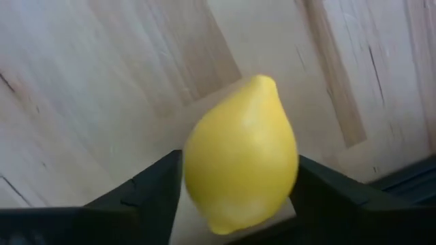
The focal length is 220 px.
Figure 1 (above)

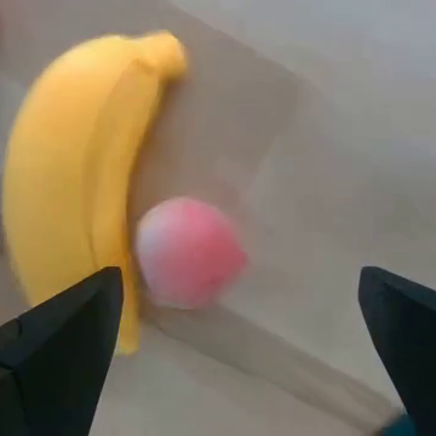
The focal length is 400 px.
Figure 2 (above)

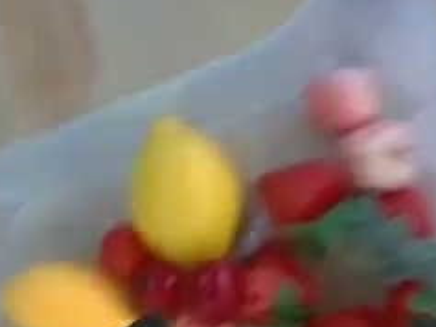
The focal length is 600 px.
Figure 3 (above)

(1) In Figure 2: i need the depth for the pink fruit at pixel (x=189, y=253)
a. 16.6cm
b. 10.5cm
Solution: b
